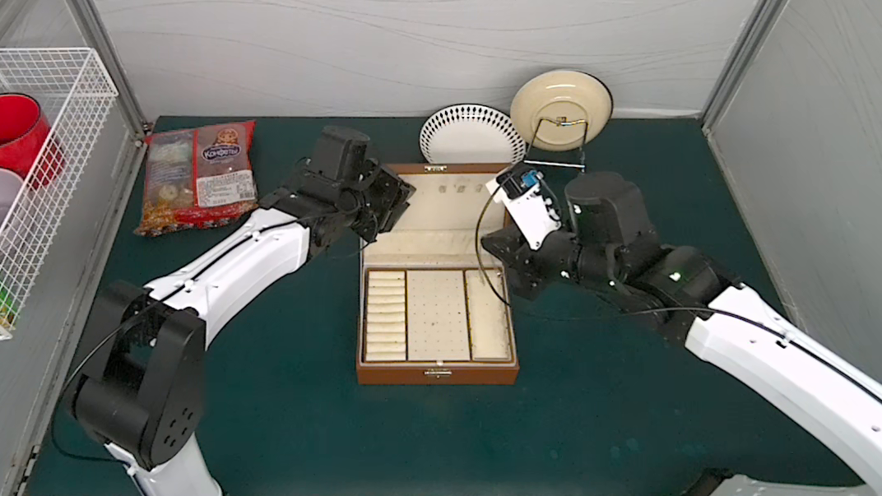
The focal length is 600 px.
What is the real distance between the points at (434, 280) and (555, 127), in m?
0.365
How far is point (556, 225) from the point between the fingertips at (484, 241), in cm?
10.5
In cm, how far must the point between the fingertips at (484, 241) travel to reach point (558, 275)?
13.0
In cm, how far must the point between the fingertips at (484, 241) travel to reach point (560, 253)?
13.4
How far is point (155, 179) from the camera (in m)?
1.085
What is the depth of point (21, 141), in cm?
65.8
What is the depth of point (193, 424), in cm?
50.7
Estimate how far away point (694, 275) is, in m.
0.543
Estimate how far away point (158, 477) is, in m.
0.529
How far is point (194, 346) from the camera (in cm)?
46.5
